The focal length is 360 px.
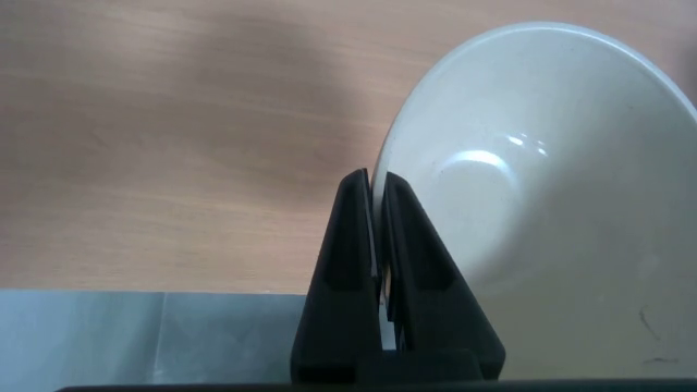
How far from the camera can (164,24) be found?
0.279 metres

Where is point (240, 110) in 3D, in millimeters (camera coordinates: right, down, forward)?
(-82, -69, 272)

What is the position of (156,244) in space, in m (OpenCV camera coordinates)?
(-0.123, 0.028, 0.227)

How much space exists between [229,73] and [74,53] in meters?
0.106

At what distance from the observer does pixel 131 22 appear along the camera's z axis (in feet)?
0.894

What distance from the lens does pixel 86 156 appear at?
0.233 m

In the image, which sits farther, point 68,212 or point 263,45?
point 263,45

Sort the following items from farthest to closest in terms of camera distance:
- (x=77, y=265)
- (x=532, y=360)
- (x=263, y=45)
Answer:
(x=263, y=45), (x=77, y=265), (x=532, y=360)

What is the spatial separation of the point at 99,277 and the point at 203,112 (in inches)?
5.11

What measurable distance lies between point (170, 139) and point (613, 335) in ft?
0.889

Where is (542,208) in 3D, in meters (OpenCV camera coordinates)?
(0.087, 0.004, 0.158)

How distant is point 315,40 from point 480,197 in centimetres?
22.4

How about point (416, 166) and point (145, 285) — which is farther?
point (145, 285)

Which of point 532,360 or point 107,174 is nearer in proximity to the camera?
point 532,360

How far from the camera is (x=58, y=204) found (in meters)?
0.220

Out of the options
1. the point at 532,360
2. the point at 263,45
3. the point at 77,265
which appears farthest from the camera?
the point at 263,45

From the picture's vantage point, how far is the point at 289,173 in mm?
265

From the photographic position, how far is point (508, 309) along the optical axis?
0.491 ft

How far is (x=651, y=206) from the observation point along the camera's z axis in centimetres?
13.5

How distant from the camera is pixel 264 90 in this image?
283mm

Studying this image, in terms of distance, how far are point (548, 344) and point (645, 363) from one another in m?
0.029

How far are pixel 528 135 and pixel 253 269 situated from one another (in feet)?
0.592

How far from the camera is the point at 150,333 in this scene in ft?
2.884
